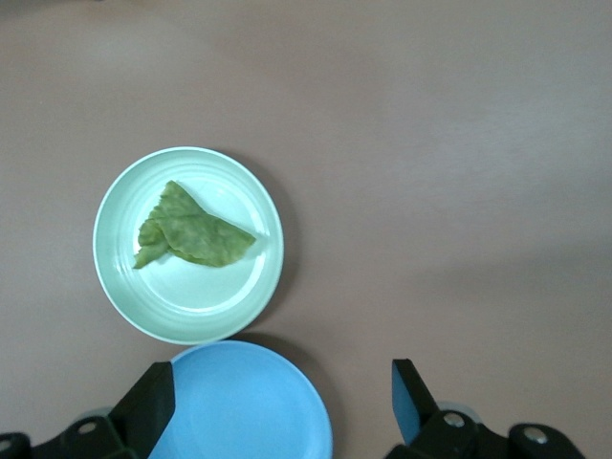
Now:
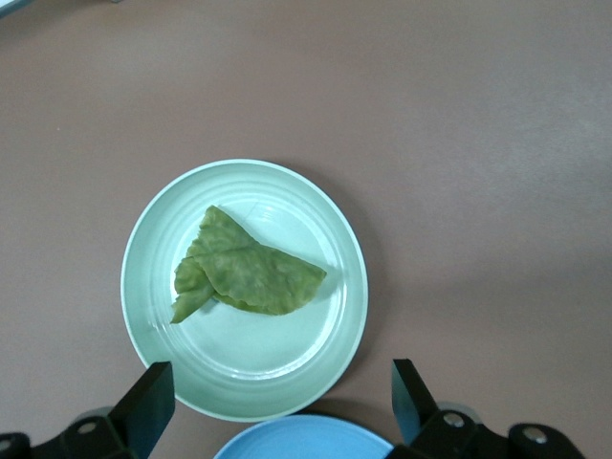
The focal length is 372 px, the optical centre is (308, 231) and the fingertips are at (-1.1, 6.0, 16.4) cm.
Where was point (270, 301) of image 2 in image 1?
[211, 255]
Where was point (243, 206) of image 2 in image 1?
[196, 182]
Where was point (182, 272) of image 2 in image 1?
[144, 229]
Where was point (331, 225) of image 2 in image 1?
[261, 203]
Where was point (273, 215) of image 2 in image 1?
[218, 192]
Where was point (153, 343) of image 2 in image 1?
[117, 285]
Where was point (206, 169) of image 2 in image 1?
[167, 152]
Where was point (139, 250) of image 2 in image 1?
[109, 211]
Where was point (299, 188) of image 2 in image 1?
[239, 173]
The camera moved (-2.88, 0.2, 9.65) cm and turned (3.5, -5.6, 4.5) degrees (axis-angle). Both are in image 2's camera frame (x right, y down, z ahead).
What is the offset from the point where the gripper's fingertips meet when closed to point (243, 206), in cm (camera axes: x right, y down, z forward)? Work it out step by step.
Match in image 1: (196, 182)
Lens distortion: small, but there's too little parallax to triangulate reliably
Depth by eye ≈ 29.7 cm
Right of the camera = (x - centre x) * depth / focal length = (243 - 308) * 29.7 / 372 = -5.2 cm
Down from the camera = (y - centre y) * depth / focal length = (206 - 231) * 29.7 / 372 = -2.0 cm
Offset = (right, down, depth) - fingertips = (-5.2, -2.0, 29.7) - (-1.1, 6.0, 16.4) = (-4.1, -8.0, 13.3) cm
If I closed now, would that point be between the fingertips? no
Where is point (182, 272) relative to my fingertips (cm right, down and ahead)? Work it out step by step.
Match in image 1: (144, 229)
Lens distortion: small, but there's too little parallax to triangulate reliably
Depth by eye ≈ 26.7 cm
Right of the camera = (x - centre x) * depth / focal length = (182 - 308) * 26.7 / 372 = -9.0 cm
Down from the camera = (y - centre y) * depth / focal length = (272 - 231) * 26.7 / 372 = 2.9 cm
Offset = (right, down, depth) - fingertips = (-9.0, 2.9, 26.7) - (-1.1, 6.0, 16.4) = (-7.9, -3.1, 10.3) cm
If I closed now, would that point be between the fingertips? no
